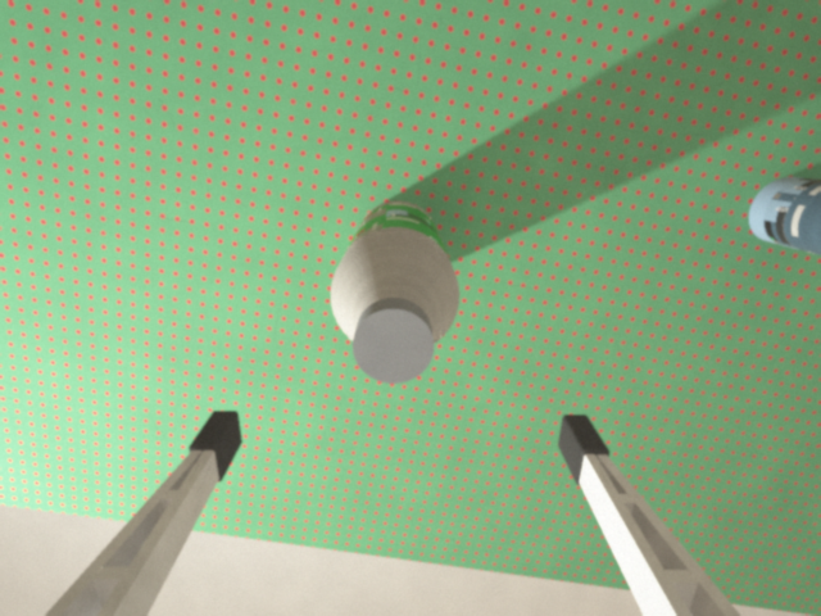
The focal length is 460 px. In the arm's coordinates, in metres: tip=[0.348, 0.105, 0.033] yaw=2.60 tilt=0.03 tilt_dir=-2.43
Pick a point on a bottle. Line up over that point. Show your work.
Bottle: at (395, 273)
Spot straight below the gripper: (401, 357)
Gap right in the picture ≈ -0.002 m
Gap up in the picture ≈ 0.023 m
Picture right, in the arm's axes = (cos(yaw), sin(yaw)) = (cos(2.60), sin(2.60)) = (-0.857, 0.516)
Picture up, in the arm's axes = (-sin(yaw), cos(yaw)) = (-0.516, -0.857)
Move = gap right · picture right + gap up · picture up = -0.002 · (-0.857, 0.516) + 0.023 · (-0.516, -0.857) = (-0.010, -0.021) m
Target = tip + move = (0.348, 0.105) + (-0.010, -0.021) = (0.338, 0.084) m
Length of the move = √((-0.010)² + (-0.021)²) = 0.023 m
Lined up to begin with (within 0.02 m)? 0.023 ≥ 0.02, so no
